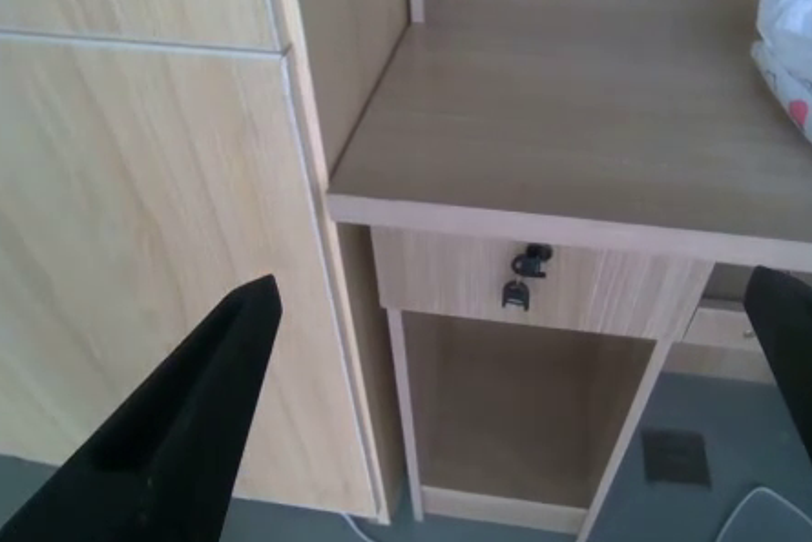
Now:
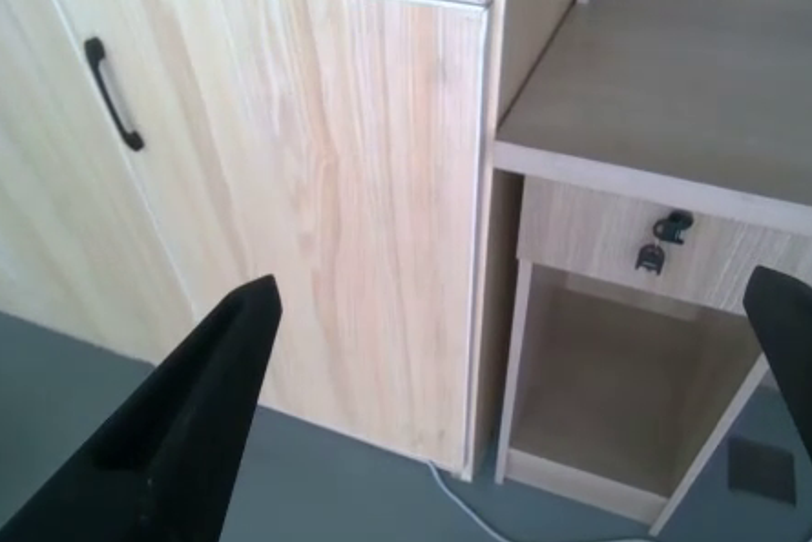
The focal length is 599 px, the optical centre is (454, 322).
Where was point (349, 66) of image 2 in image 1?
[146, 130]
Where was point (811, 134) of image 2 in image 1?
[657, 144]
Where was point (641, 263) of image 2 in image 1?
[507, 300]
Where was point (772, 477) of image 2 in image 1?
[685, 461]
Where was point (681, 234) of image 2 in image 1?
[542, 267]
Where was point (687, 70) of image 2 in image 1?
[529, 87]
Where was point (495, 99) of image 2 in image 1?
[319, 150]
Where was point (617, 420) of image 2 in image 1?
[527, 436]
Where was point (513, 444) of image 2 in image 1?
[425, 482]
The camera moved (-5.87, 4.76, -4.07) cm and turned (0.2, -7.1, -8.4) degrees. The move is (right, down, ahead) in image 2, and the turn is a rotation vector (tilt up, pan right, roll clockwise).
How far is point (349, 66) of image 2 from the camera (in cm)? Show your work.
Same point in image 1: (146, 130)
Lens distortion: small
Without the rotation = (146, 130) rotated by (-0.2, 7.1, 8.4) degrees = (264, 106)
Disparity in x = 264 - 349 = -85 px
Pixels from centre = 264 - 454 = -190 px
Depth = (focal length × move right - pixels from centre × move ahead) / disparity = (599 × (-5.87) - (-190) × (-4.07)) / (-85) = (-3516.13 - 773.3) / (-85) = -4289.43 / (-85) = 50.5 cm
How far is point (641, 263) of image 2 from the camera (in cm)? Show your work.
Same point in image 1: (507, 300)
Lens distortion: small
Without the rotation = (507, 300) rotated by (-0.2, 7.1, 8.4) degrees = (585, 315)
Disparity in x = 585 - 641 = -56 px
Pixels from centre = 585 - 454 = 131 px
Depth = (focal length × move right - pixels from centre × move ahead) / disparity = (599 × (-5.87) - 131 × (-4.07)) / (-56) = (-3516.13 - (-533.17)) / (-56) = -2982.96 / (-56) = 53.3 cm
